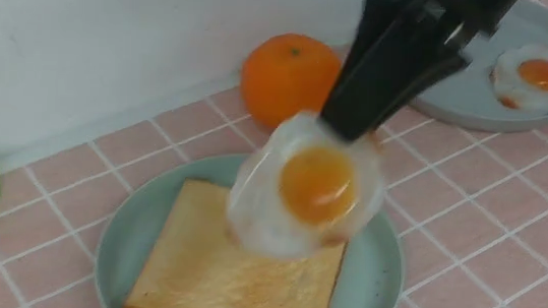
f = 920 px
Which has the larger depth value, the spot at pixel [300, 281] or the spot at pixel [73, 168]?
the spot at pixel [73, 168]

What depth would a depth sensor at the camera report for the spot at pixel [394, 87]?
41.9 cm

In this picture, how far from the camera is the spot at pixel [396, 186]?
64.5 cm

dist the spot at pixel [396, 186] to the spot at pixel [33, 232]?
24.5 cm

